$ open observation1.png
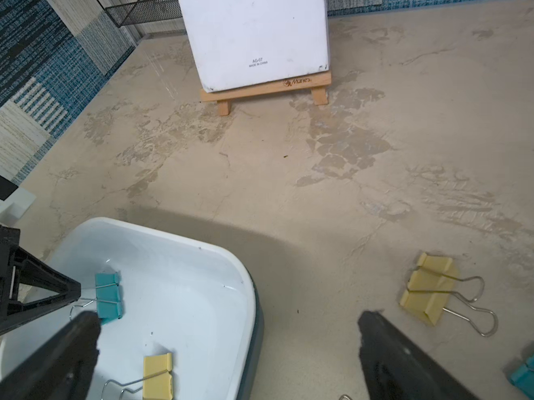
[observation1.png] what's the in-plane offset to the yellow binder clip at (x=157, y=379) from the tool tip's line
left: 6.6 centimetres, down: 17.8 centimetres
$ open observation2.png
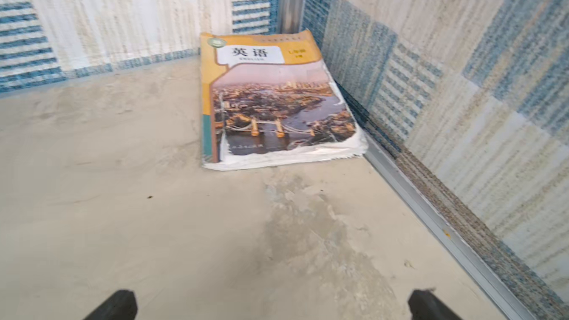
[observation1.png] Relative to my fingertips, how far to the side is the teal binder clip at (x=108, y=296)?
left: 14.2 centimetres
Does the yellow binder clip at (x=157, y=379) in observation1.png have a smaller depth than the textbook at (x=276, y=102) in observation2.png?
yes
